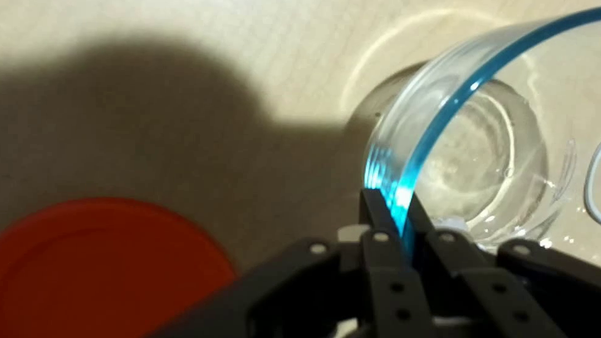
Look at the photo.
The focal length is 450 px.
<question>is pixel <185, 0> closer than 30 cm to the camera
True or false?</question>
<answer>True.</answer>
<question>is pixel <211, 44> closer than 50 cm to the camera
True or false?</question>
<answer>True.</answer>
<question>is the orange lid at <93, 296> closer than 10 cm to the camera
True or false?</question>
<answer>False.</answer>
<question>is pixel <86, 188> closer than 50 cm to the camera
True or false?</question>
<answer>True.</answer>
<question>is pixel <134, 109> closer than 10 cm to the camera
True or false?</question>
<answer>False.</answer>
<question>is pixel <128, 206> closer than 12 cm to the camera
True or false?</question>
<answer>False.</answer>
